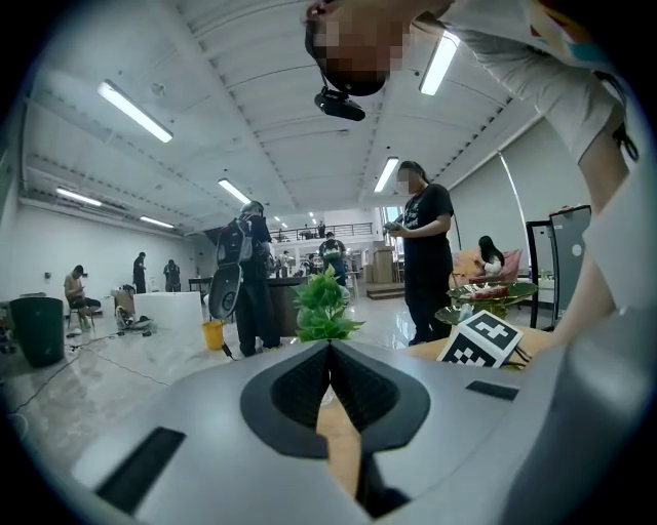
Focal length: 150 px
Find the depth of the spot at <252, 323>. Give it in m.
1.4
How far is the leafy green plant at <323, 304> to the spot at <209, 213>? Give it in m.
5.3
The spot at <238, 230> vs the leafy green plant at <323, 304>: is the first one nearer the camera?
no
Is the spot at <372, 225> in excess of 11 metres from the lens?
no
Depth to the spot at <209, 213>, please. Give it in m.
3.9
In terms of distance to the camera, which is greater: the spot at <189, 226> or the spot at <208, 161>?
spot at <189, 226>
